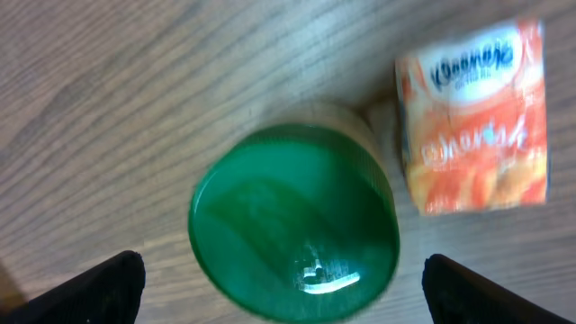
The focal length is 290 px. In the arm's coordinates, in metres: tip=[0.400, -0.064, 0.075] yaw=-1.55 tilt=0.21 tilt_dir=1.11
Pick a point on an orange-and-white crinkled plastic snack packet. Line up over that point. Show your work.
Orange-and-white crinkled plastic snack packet: at (471, 79)
Spot straight below the gripper: (284, 268)
Gap right in the image ≈ 0.064 m
Gap up in the image ≈ 0.058 m
Image right, in the arm's axes = (cos(yaw), sin(yaw)) = (cos(-1.55), sin(-1.55)) = (0.021, -1.000)
Image up, in the arm's axes = (-sin(yaw), cos(yaw)) = (1.000, 0.021)
Move = gap right × image right + gap up × image up = 0.064 × (0.021, -1.000) + 0.058 × (1.000, 0.021) = (0.059, -0.063) m
New position = tip + move = (0.400, -0.064) + (0.059, -0.063) = (0.459, -0.127) m
Distance to move = √(0.059² + (-0.063)²) = 0.086 m
Lined up before moving (within 0.02 m)? 0.086 ≥ 0.02, so no
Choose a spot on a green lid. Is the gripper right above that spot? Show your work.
Green lid: at (292, 226)
Spot straight below the gripper: (284, 268)
Gap right in the image ≈ 0.003 m
Gap up in the image ≈ 0.017 m
Image right, in the arm's axes = (cos(yaw), sin(yaw)) = (cos(-1.55), sin(-1.55)) = (0.021, -1.000)
Image up, in the arm's axes = (-sin(yaw), cos(yaw)) = (1.000, 0.021)
Move = gap right × image right + gap up × image up = 0.003 × (0.021, -1.000) + 0.017 × (1.000, 0.021) = (0.017, -0.003) m
New position = tip + move = (0.400, -0.064) + (0.017, -0.003) = (0.417, -0.067) m
Distance to move = √(0.017² + (-0.003)²) = 0.017 m
Lined up (within 0.02 m)? 0.017 < 0.02, so yes
